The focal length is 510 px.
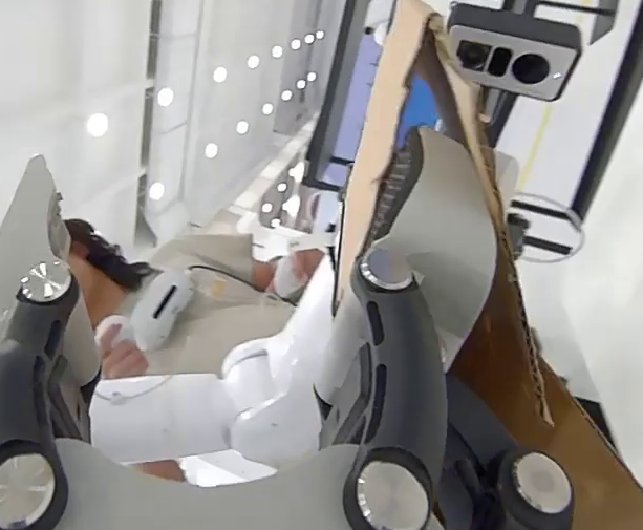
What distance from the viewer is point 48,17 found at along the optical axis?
339.5cm

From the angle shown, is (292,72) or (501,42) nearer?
(501,42)

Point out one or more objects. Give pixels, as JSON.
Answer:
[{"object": "carton", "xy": [579, 491]}]

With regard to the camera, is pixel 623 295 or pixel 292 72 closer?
pixel 623 295

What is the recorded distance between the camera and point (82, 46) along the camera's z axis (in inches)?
148.45

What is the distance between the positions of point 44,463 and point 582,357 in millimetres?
560

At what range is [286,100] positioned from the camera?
6563mm

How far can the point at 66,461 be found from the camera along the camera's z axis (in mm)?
65

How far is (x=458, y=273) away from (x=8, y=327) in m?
0.080

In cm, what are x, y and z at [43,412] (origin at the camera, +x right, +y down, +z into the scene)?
(-3.9, 2.1, 7.1)

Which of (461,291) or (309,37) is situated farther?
(309,37)

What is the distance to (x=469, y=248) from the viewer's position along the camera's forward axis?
0.103 m

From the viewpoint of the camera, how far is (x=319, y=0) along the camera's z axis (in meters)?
6.280

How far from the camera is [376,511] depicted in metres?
0.064

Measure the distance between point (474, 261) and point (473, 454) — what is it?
32mm

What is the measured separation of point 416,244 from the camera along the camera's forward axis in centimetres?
10.5

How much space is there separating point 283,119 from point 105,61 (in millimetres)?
2944

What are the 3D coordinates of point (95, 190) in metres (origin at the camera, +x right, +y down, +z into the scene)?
(-2.170, -0.638, 4.481)
